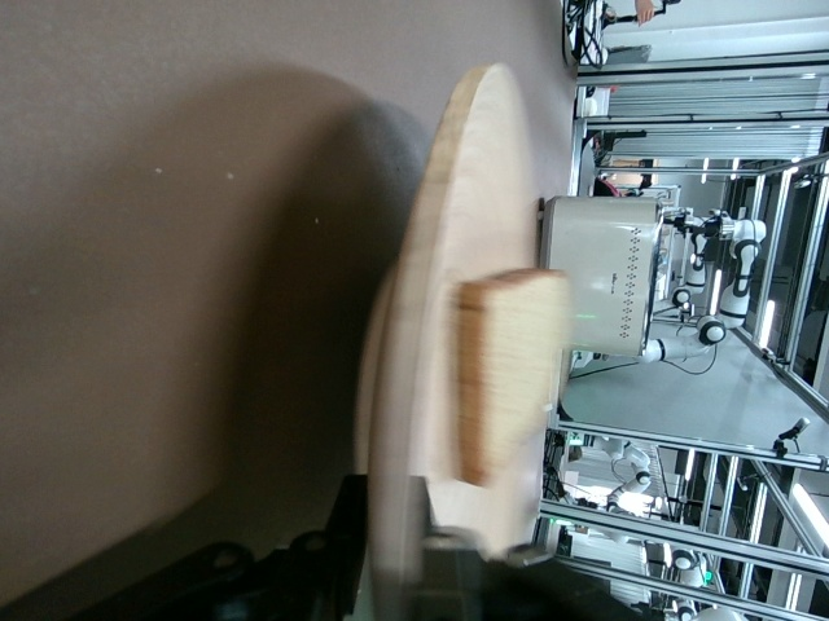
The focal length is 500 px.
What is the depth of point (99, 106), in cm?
10.1
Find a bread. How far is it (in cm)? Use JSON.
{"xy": [512, 369], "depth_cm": 20.3}
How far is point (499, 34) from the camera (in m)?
0.427
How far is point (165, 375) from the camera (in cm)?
12.3
